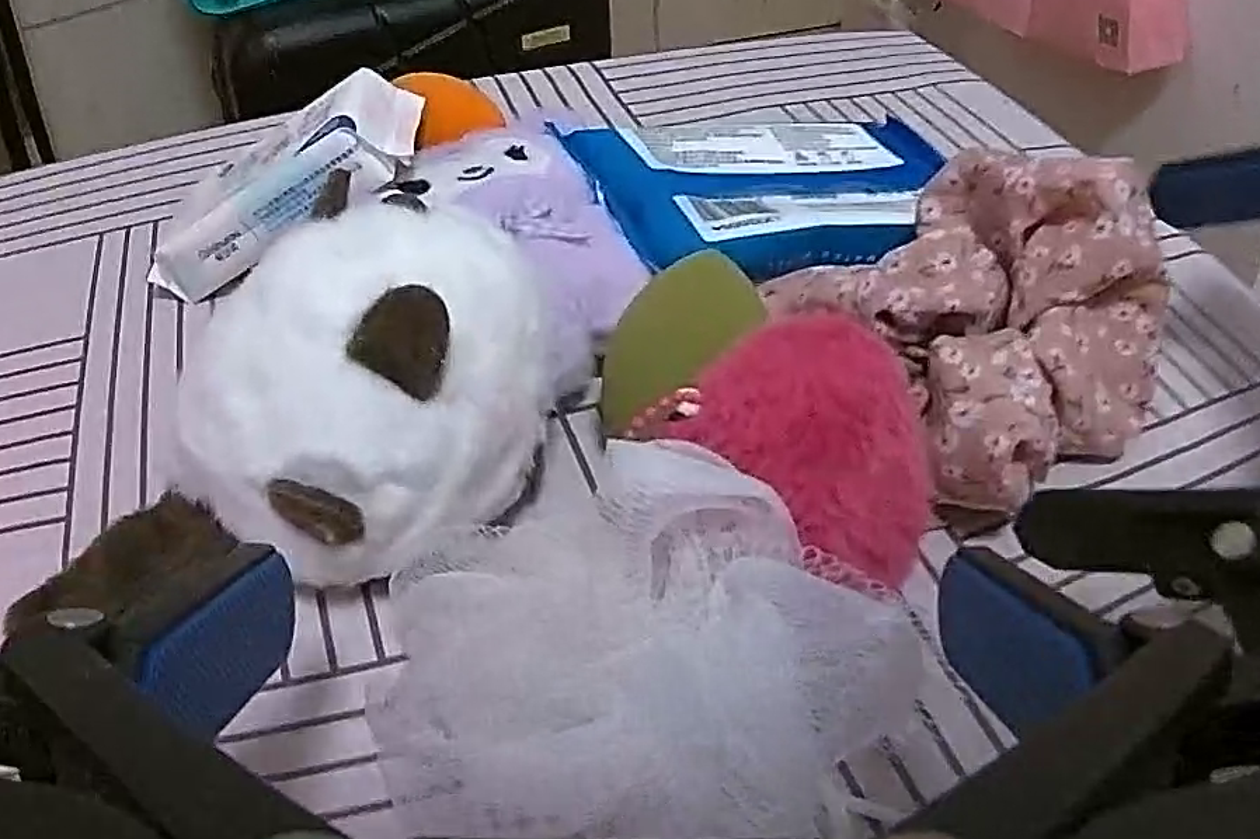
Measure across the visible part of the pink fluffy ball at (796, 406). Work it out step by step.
Physical span: about 5.1 cm
Edge pixels: (725, 352), (929, 507)
Apparent span = sqrt((929 - 725)^2 + (507 - 352)^2) = 256 px
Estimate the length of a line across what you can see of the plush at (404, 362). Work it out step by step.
Physical span: about 7.8 cm
Edge pixels: (237, 534), (517, 248)
Apparent span = sqrt((517 - 237)^2 + (534 - 248)^2) = 400 px
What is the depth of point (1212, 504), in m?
0.15
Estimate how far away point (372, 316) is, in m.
0.18
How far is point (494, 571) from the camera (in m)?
0.17
